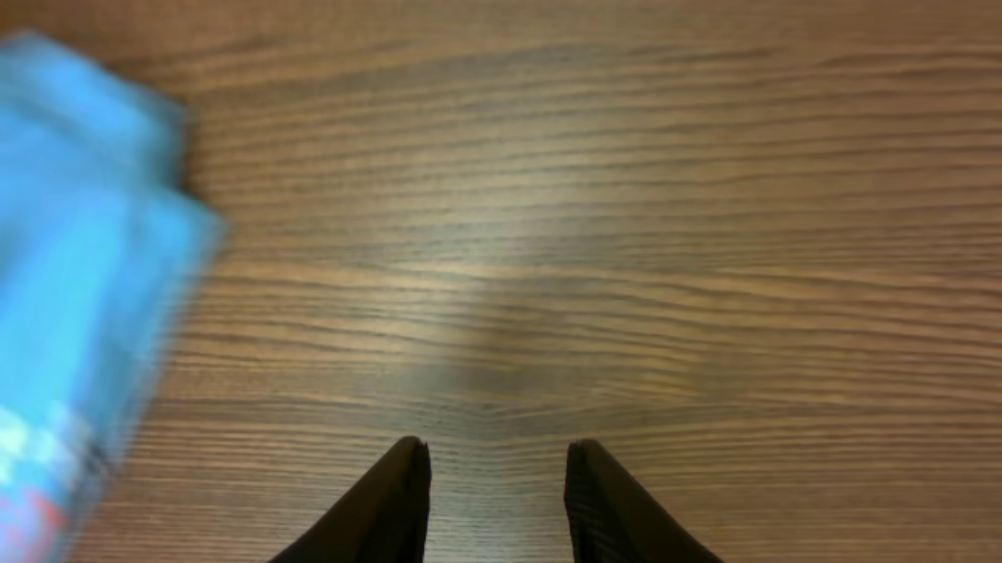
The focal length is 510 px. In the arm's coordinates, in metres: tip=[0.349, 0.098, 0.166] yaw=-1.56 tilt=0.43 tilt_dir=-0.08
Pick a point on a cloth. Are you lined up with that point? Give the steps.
Cloth: at (105, 233)
Where the gripper would land: (485, 345)
Offset right in the image ≈ -0.188 m
Offset up in the image ≈ 0.057 m
Image right, in the arm's axes = (cos(yaw), sin(yaw)) = (cos(-1.56), sin(-1.56)) = (0.011, -1.000)
Image up, in the arm's axes = (-sin(yaw), cos(yaw)) = (1.000, 0.011)
Move = offset right · image right + offset up · image up = -0.188 · (0.011, -1.000) + 0.057 · (1.000, 0.011) = (0.055, 0.189) m
Goal = tip + move = (0.349, 0.098) + (0.055, 0.189) = (0.404, 0.287) m
Distance to move = √(0.055² + 0.189²) = 0.197 m
Lined up (within 0.02 m)? 0.197 ≥ 0.02, so no
